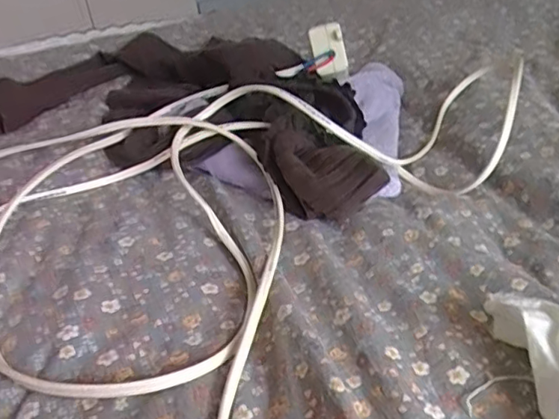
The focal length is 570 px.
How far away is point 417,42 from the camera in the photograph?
2.568 ft

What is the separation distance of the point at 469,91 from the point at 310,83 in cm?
17.8

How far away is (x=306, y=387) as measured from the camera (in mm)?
334

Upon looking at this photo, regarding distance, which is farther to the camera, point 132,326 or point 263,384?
point 132,326

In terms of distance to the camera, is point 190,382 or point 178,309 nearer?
point 190,382

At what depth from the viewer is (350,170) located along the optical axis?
47.1cm

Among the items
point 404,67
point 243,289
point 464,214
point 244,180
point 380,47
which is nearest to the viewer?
point 243,289

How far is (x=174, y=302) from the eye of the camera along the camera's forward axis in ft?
1.336

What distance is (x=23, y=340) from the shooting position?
38.9cm

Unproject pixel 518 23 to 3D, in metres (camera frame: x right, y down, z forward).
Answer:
(0.361, -0.281, 0.851)

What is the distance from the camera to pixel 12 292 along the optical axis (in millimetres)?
432

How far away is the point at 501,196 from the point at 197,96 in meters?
0.342

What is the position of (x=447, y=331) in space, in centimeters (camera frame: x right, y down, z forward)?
(11.0, 8.0, 37.0)

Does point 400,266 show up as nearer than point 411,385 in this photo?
No

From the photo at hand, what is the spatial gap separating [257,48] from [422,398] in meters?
0.429

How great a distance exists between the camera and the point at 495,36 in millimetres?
803

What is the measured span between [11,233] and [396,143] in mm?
384

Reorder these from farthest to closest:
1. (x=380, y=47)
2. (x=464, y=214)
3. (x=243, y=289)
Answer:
(x=380, y=47)
(x=464, y=214)
(x=243, y=289)

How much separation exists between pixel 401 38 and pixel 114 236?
52.2 centimetres

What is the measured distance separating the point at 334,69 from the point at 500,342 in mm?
354

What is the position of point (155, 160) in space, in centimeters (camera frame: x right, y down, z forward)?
(-12.3, -4.8, 56.6)

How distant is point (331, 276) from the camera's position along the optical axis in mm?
419

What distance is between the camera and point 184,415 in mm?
328
